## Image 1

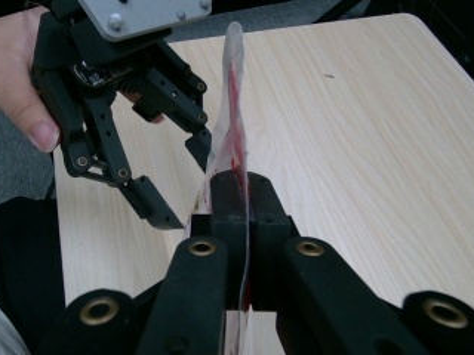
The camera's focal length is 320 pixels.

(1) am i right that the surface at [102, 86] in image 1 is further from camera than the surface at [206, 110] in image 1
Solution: no
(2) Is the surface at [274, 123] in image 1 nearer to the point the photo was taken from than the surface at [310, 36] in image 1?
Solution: yes
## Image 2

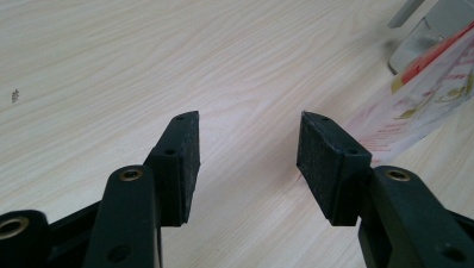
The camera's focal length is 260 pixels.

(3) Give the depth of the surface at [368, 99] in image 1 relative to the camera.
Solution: The distance from the camera to the surface at [368, 99] in image 1 is 18.0 in.
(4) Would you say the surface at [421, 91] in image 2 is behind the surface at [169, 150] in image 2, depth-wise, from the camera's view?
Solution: yes
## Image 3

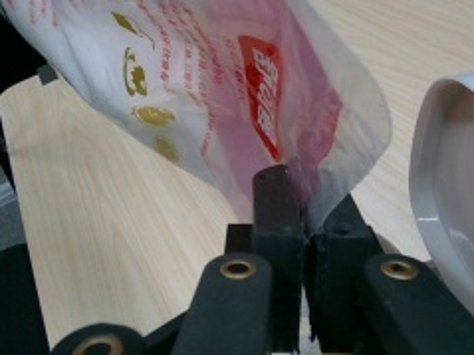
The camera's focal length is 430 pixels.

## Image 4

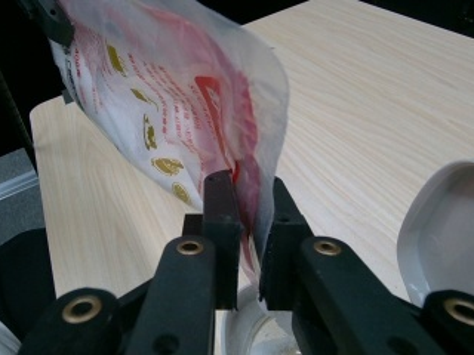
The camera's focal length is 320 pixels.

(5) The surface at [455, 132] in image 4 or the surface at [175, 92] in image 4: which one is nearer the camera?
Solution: For the surface at [455, 132] in image 4 versus the surface at [175, 92] in image 4, closer to the camera is the surface at [175, 92] in image 4.
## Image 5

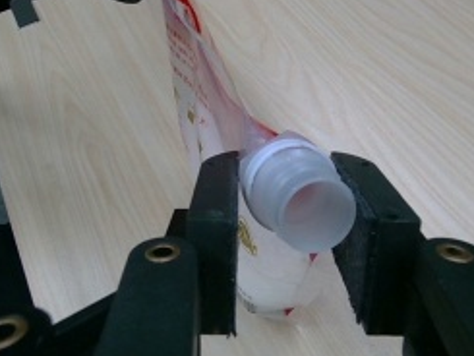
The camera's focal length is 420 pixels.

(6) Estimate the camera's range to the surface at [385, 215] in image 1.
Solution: The surface at [385, 215] in image 1 is at a depth of 14.8 in.
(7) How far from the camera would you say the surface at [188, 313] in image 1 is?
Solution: The z-distance from the camera to the surface at [188, 313] in image 1 is 2.1 in.
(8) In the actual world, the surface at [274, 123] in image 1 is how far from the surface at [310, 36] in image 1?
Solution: Measured point to point, the surface at [274, 123] in image 1 and the surface at [310, 36] in image 1 are 7.2 in apart.
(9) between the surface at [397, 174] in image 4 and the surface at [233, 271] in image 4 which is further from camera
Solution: Of the surface at [397, 174] in image 4 and the surface at [233, 271] in image 4, the one sitting further away is the surface at [397, 174] in image 4.
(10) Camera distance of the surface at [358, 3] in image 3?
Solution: The distance from the camera to the surface at [358, 3] in image 3 is 19.4 in.
